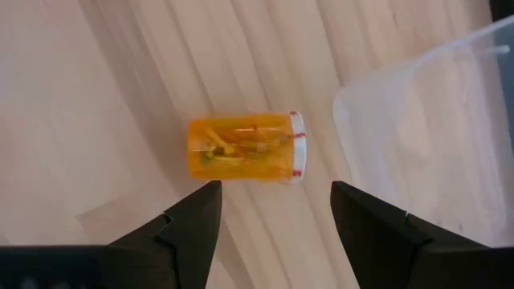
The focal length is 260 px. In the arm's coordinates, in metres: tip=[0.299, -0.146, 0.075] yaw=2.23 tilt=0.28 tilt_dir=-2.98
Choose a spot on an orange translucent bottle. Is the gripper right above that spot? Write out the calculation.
Orange translucent bottle: at (245, 148)
Going straight down, the gripper lands at: (264, 169)
Offset right in the picture ≈ -0.010 m
Offset up in the picture ≈ 0.013 m
Picture right, in the arm's axes = (cos(yaw), sin(yaw)) = (cos(2.23), sin(2.23)) = (-0.612, 0.790)
Picture up, in the arm's axes = (-sin(yaw), cos(yaw)) = (-0.790, -0.612)
Move = offset right × picture right + offset up × picture up = -0.010 × (-0.612, 0.790) + 0.013 × (-0.790, -0.612) = (-0.004, -0.016) m
New position = tip + move = (0.299, -0.146) + (-0.004, -0.016) = (0.295, -0.162) m
Length of the move = √((-0.004)² + (-0.016)²) = 0.016 m
Lined up (within 0.02 m)? 0.016 < 0.02, so yes
